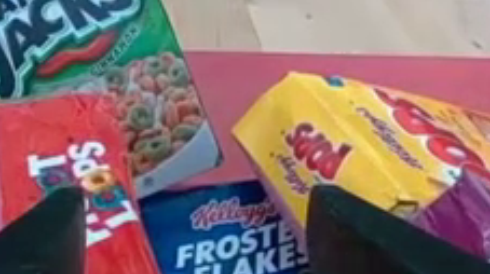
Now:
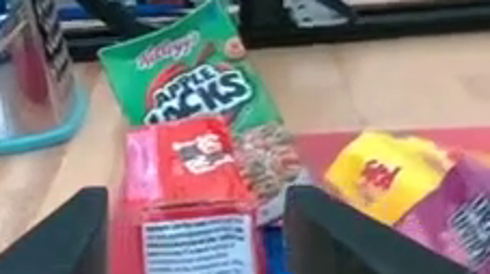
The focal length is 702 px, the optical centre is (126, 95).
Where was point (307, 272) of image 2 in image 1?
on the gripper
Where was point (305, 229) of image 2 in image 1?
on the gripper
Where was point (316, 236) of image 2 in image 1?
on the gripper
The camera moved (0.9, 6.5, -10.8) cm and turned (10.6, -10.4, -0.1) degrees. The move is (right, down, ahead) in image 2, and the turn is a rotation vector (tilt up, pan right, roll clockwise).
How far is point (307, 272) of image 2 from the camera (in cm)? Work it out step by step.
Match in image 1: it moves with the camera, so can't triangulate
Depth by eye ≈ 9.5 cm
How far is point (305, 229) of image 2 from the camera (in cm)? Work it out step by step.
Match in image 1: it moves with the camera, so can't triangulate
Depth by eye ≈ 9.5 cm
